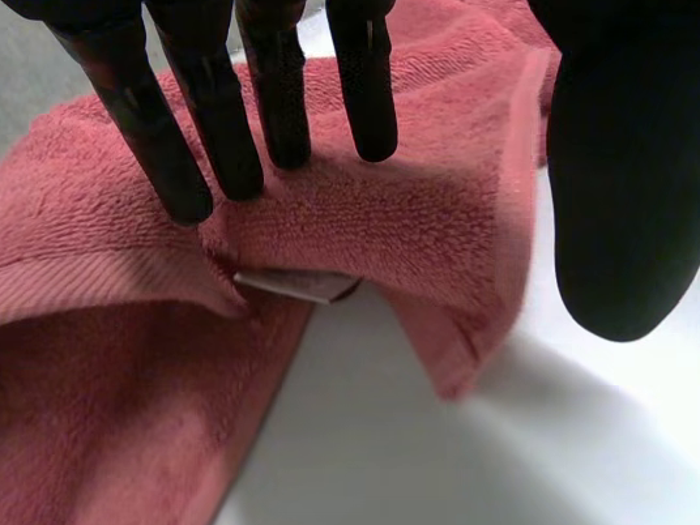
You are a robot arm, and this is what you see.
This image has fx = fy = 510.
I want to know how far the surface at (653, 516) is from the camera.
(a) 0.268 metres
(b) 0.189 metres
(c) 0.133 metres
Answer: b
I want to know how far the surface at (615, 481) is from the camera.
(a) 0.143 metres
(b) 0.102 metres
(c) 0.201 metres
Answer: c
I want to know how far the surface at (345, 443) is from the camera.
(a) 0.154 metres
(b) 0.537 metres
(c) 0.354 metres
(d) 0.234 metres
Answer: d
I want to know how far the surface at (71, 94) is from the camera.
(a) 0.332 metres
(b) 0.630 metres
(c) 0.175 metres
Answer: b
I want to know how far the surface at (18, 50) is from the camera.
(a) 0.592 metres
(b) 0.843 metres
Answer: a
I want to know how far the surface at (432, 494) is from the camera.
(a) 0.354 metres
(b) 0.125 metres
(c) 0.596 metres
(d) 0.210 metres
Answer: d
